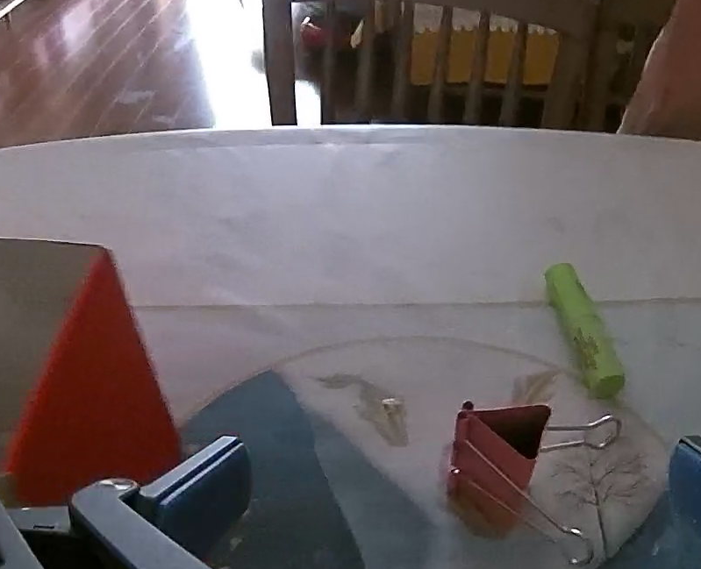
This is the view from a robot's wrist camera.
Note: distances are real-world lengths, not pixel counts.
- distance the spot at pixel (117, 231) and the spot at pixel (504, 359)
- Approximately 0.249 m.
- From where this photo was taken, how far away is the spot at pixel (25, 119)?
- Estimated at 2.252 m.
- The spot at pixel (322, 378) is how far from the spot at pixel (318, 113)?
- ~1.958 m
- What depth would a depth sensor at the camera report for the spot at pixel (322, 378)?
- About 0.308 m.
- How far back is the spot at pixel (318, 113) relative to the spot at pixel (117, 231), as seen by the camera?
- The gap is 1.765 m.
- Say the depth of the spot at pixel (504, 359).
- The depth is 0.314 m.
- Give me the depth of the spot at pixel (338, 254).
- It's 0.375 m away.
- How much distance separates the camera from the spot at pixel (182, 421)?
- Roughly 0.293 m from the viewpoint.
